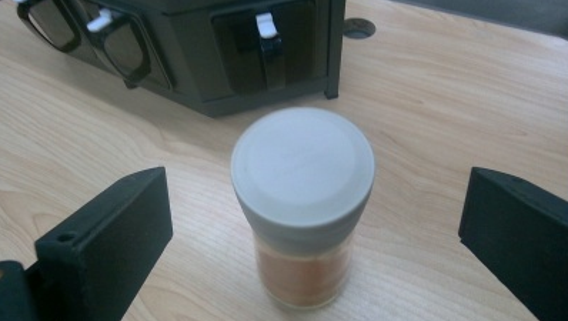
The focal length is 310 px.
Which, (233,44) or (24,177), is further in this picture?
(24,177)

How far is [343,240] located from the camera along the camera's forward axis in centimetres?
13.0

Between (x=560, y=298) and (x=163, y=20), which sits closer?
(x=560, y=298)

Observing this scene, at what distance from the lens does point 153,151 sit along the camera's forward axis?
297 millimetres

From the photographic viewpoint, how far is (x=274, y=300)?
8.42 inches

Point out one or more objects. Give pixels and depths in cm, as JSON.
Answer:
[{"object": "dark angular rack", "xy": [200, 36], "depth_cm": 23.5}, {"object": "white lid", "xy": [304, 207], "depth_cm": 10.7}]

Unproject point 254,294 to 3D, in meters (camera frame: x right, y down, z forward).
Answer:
(-0.020, 0.093, 0.217)

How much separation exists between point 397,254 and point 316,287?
0.09m

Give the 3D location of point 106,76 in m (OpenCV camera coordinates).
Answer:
(-0.211, -0.100, 0.368)

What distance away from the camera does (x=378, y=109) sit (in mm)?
312

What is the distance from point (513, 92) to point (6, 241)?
48.3 centimetres

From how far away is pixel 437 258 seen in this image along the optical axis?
0.22 meters

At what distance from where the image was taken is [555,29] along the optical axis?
54.87 inches

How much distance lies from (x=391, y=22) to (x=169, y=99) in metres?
0.29

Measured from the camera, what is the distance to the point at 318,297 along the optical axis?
0.600ft

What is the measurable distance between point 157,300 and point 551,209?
228mm

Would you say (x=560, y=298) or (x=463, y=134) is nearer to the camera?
(x=560, y=298)

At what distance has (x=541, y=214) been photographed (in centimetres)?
6.6
